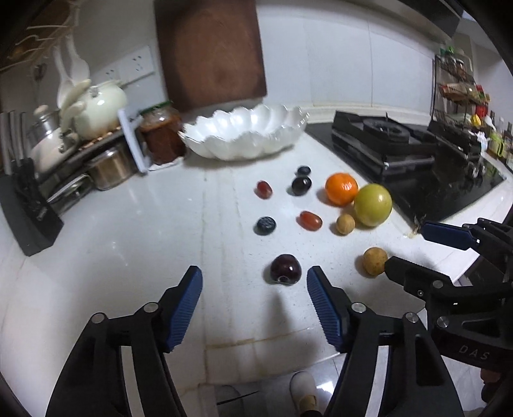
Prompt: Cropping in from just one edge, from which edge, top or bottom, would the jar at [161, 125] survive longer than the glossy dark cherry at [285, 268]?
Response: bottom

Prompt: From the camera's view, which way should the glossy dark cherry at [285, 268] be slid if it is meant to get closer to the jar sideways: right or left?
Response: left

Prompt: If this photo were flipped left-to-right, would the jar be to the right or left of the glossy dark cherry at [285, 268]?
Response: right

